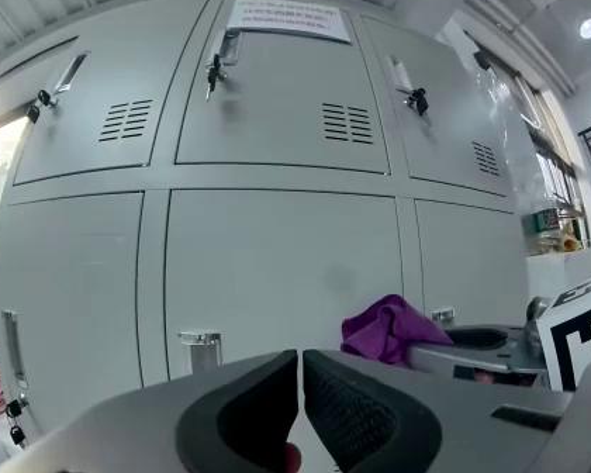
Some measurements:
Is the spot at pixel [227, 58] further away from the camera than the spot at pixel [262, 231]? yes
Report the depth value at the spot at pixel [268, 193]. Use metres. 0.222 m
Find the depth of the spot at pixel [349, 392]. Use metres. 0.067 m
